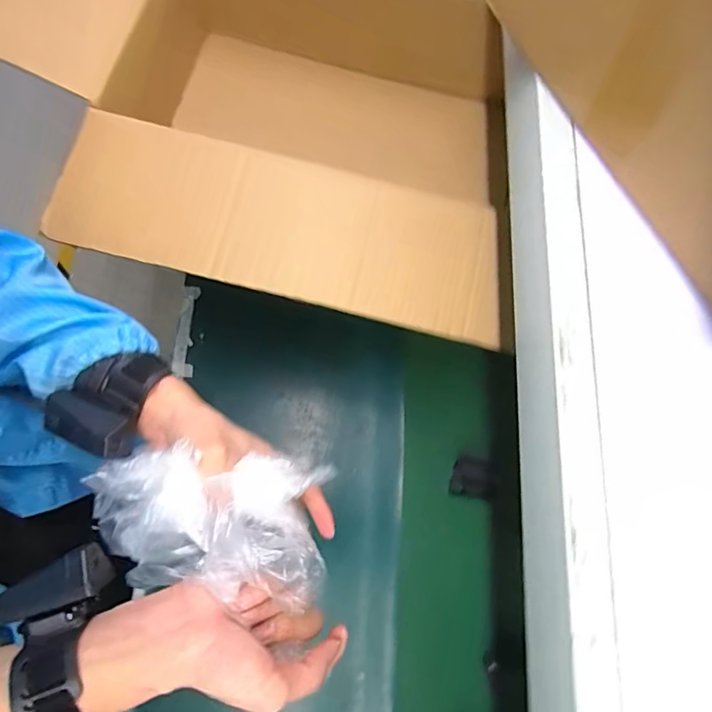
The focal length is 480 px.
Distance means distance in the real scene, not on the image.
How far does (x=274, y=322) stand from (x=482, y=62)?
50.0 cm

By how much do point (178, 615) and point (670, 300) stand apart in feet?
1.237

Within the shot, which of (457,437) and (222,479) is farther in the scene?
(457,437)

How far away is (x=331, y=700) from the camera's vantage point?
0.612 m

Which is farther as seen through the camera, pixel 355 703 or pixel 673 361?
pixel 355 703

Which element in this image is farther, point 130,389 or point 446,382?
point 446,382

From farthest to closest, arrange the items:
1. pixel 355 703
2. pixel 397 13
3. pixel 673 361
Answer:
pixel 397 13 > pixel 355 703 > pixel 673 361

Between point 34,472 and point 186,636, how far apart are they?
0.271 meters

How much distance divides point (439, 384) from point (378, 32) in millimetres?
533

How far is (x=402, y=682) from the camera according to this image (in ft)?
2.078

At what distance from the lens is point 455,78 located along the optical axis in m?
0.759

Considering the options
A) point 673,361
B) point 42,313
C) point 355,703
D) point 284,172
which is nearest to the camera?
point 673,361

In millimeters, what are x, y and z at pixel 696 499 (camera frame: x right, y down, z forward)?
(226, 95, 314)

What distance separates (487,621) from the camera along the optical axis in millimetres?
645

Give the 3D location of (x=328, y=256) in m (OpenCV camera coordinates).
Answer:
(-0.035, -0.123, 0.598)

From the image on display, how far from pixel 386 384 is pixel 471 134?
452 millimetres

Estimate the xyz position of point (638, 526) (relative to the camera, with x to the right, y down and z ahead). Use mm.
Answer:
(190, 115, 319)

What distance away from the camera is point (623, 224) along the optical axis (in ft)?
1.041

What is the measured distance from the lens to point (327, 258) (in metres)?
0.599

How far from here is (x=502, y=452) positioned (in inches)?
27.42

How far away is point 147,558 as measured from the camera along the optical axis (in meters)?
0.338

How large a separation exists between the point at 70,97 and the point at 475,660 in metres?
0.840

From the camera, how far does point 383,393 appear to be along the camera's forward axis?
2.384 ft
